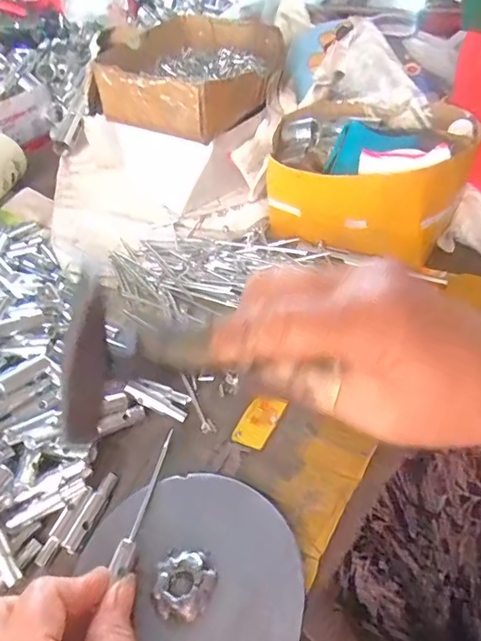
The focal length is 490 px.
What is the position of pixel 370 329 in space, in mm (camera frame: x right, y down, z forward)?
(50, 3, 189)

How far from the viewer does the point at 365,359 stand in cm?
19.2

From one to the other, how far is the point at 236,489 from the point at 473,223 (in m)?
0.32

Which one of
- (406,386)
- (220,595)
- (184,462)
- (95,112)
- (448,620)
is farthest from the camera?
(95,112)

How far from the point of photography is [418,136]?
41.9 cm

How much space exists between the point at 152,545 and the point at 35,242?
0.38 meters

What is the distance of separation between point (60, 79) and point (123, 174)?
0.26 meters

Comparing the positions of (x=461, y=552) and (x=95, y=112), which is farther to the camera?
(x=95, y=112)

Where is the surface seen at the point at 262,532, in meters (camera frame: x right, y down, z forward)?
(0.012, 0.122, 0.284)

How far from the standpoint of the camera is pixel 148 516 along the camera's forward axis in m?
0.30

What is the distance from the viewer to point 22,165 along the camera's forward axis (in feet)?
2.09

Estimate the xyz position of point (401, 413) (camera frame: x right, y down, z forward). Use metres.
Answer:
(0.064, 0.037, 0.198)

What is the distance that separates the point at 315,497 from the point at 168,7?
0.79 meters

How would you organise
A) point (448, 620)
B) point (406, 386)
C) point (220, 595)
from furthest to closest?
1. point (448, 620)
2. point (220, 595)
3. point (406, 386)

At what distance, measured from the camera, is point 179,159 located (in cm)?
55.2

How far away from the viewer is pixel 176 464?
1.076 ft

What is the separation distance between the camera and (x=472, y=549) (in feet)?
1.40

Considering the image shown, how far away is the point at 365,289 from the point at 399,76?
0.36 metres

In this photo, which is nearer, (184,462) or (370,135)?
(184,462)

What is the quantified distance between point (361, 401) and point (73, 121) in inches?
25.21

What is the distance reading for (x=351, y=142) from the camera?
43.3cm

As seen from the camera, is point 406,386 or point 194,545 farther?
point 194,545

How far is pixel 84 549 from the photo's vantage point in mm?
296
